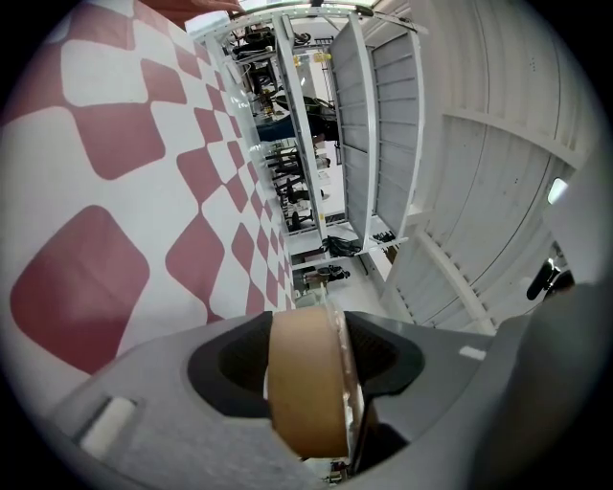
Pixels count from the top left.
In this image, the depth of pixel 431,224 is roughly 2104 millimetres.
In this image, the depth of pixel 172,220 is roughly 107 millimetres.
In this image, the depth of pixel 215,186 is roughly 192 millimetres.
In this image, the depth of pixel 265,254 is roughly 366 millimetres.
